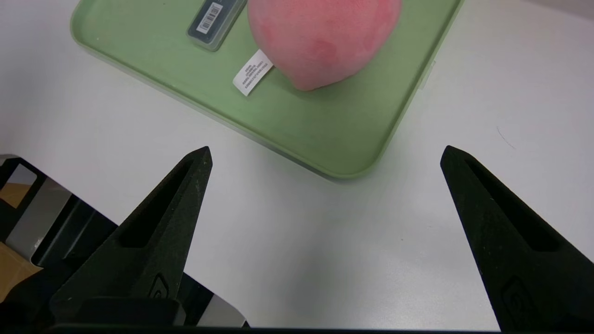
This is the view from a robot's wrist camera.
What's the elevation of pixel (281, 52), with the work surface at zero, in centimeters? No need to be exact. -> 5
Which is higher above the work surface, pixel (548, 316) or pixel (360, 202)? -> pixel (548, 316)
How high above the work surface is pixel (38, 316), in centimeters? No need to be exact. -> 2
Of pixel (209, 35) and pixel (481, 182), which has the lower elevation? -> pixel (209, 35)
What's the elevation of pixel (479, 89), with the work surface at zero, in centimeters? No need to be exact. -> 0
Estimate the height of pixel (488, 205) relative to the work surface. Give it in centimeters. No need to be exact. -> 18
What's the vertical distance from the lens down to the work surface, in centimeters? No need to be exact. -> 27
